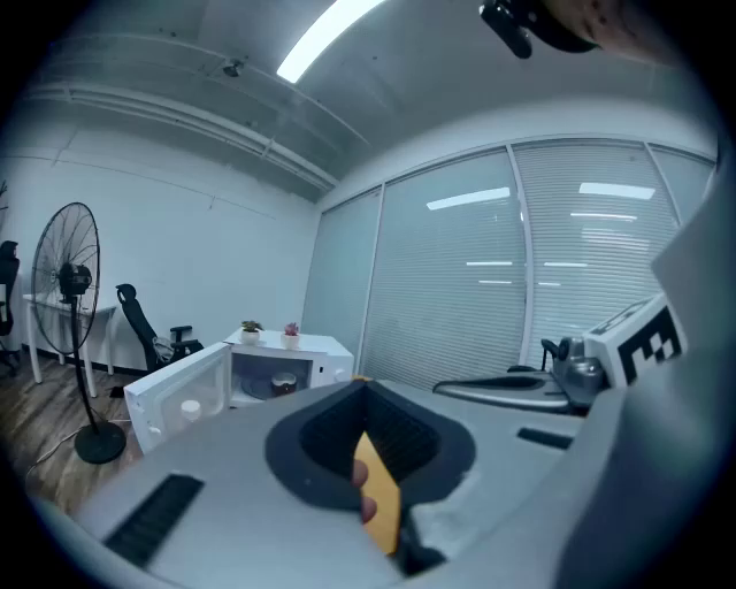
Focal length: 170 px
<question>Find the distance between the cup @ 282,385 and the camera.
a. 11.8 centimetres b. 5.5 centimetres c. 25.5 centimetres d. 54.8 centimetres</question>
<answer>d. 54.8 centimetres</answer>
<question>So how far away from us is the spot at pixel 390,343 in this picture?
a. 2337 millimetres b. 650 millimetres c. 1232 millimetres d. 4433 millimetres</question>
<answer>c. 1232 millimetres</answer>
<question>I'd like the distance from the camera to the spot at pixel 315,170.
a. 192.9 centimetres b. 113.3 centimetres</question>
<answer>a. 192.9 centimetres</answer>
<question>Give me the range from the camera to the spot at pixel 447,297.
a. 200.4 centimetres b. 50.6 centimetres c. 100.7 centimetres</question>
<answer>c. 100.7 centimetres</answer>
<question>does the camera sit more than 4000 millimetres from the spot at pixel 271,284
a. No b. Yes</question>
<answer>a. No</answer>
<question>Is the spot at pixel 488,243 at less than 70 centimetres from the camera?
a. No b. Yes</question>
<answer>a. No</answer>
